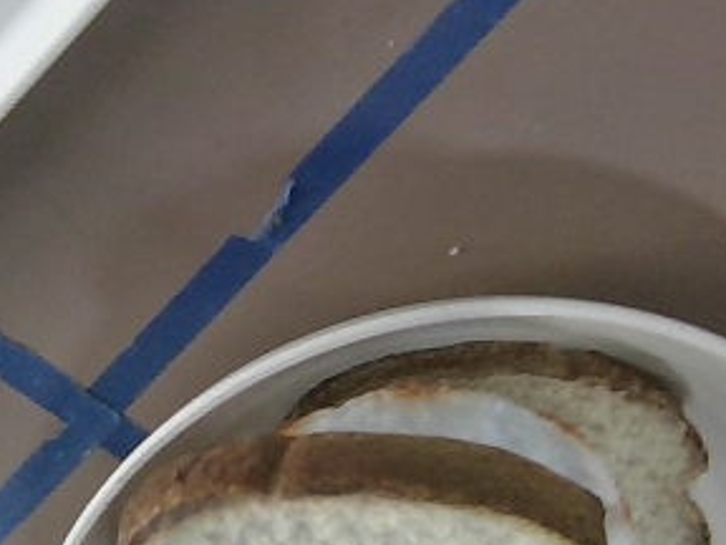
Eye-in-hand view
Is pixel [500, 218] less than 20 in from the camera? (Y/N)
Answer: Y
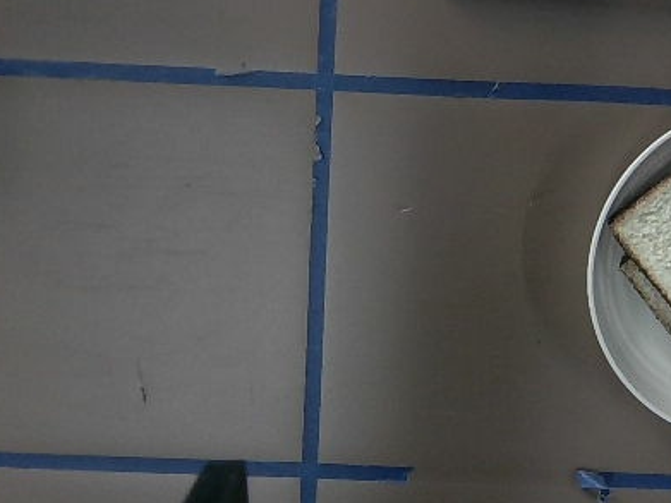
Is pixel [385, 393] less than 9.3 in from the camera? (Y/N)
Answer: N
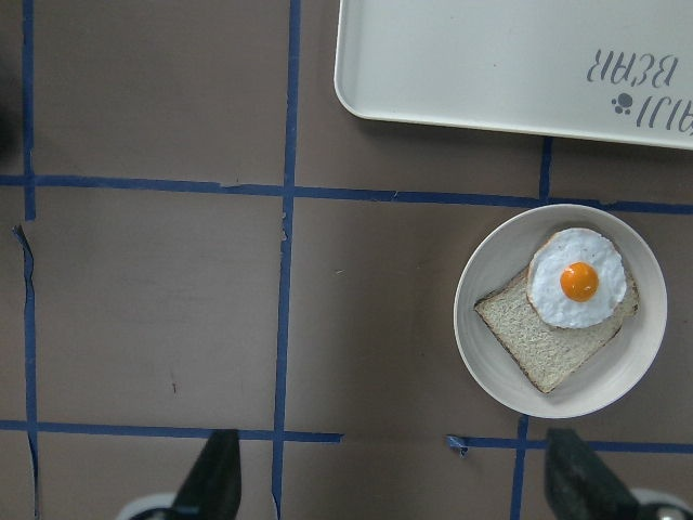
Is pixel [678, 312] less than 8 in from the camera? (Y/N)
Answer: N
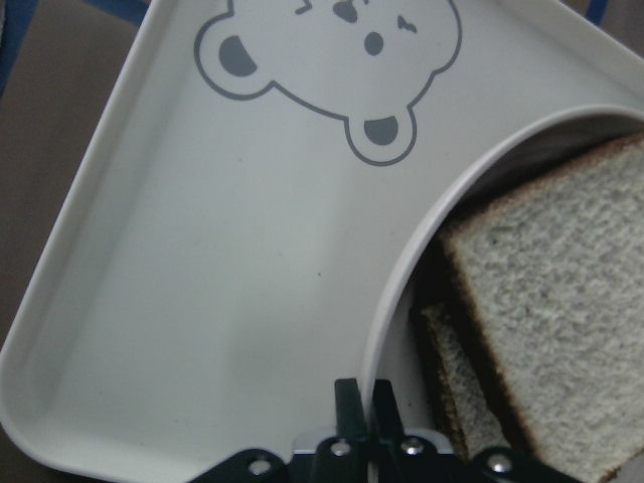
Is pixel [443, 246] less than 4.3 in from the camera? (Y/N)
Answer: N
